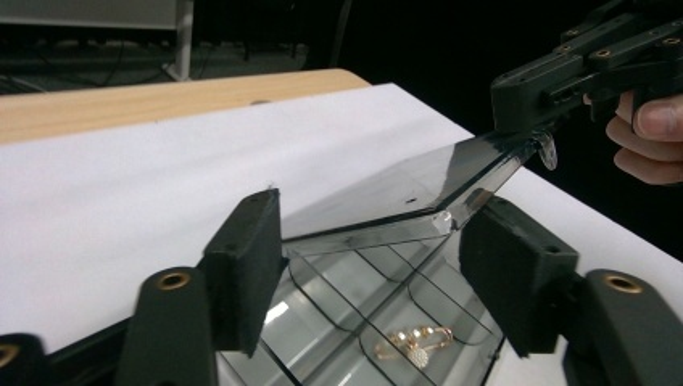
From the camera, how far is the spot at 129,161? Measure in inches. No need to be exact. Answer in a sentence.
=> The distance between the lens and the spot at 129,161 is 10 in.
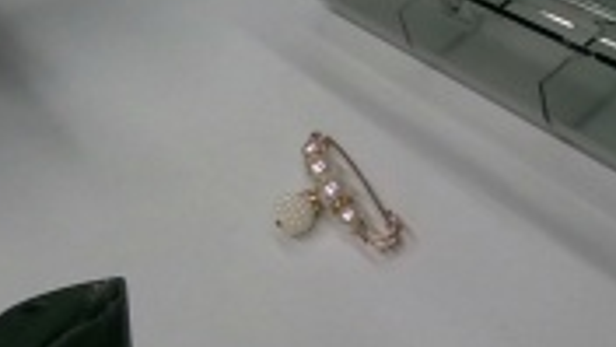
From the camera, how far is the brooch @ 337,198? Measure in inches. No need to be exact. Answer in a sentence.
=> The distance between the lens and the brooch @ 337,198 is 9 in.
